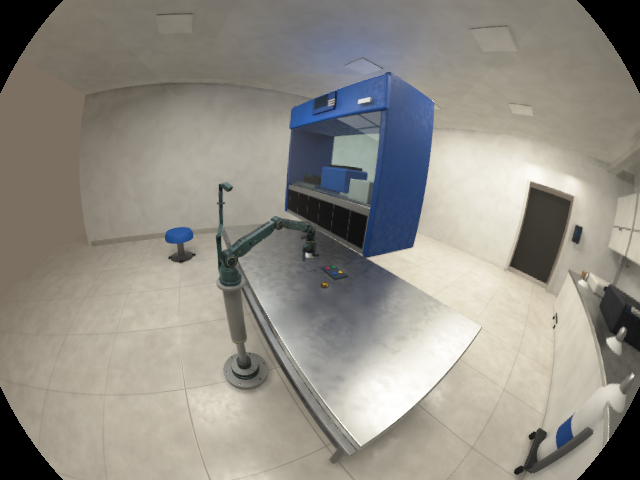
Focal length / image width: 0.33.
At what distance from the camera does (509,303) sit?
257.0cm

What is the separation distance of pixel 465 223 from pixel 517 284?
7.357 feet

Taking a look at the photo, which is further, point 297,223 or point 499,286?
point 499,286

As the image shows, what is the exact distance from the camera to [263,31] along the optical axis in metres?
1.667

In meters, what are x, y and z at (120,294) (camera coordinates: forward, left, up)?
(1.878, 2.674, -0.731)

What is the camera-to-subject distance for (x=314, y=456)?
2.770 ft

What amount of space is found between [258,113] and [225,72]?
1.326 metres

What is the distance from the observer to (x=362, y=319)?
116.1 cm

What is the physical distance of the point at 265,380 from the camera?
1.403 m

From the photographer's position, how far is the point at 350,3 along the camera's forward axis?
1114 millimetres

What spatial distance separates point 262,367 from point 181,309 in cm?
125.9

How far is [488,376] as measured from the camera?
1.344 metres

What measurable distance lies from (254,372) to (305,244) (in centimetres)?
108.9

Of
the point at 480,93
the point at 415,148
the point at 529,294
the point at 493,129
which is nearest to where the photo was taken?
the point at 415,148

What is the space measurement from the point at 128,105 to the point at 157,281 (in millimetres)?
3692

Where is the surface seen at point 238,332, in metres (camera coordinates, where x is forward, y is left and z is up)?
(1.232, 0.535, -0.607)

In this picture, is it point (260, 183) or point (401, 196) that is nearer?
point (401, 196)

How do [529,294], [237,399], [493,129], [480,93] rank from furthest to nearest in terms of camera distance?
[493,129] > [529,294] > [480,93] > [237,399]

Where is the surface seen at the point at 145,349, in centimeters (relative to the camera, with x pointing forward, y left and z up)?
(133.0, 164.9, -103.5)

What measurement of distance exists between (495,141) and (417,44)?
3918mm

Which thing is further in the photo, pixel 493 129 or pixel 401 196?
pixel 493 129

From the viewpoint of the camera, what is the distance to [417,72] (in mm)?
2330

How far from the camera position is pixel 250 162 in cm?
439.6
